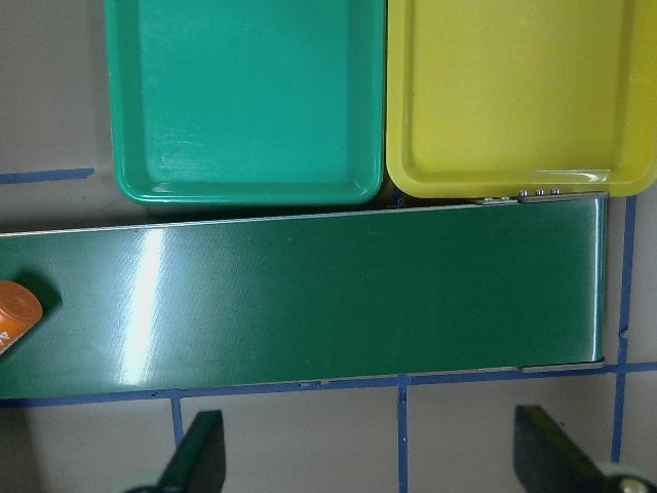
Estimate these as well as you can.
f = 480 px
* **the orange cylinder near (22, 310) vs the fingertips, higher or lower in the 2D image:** higher
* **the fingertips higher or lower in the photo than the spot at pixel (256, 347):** lower
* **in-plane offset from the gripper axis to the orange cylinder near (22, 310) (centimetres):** left 27.2, down 2.3
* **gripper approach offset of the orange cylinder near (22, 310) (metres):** 0.237
